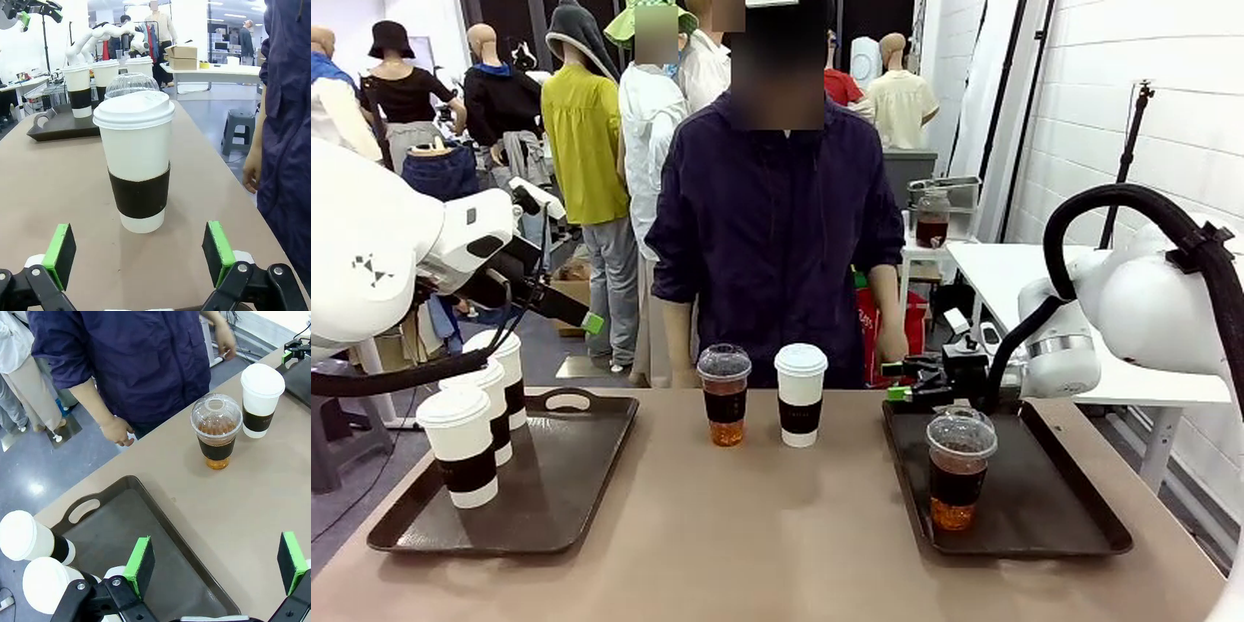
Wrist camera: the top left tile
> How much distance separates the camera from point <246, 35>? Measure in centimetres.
505.6
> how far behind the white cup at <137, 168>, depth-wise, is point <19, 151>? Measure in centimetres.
29.8
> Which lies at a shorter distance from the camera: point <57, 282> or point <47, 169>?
point <57, 282>
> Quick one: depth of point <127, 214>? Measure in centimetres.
28.4
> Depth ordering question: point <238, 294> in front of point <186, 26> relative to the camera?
Yes
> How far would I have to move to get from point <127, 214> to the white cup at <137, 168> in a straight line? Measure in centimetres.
7.2
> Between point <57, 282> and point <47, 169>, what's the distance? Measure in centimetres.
40.4
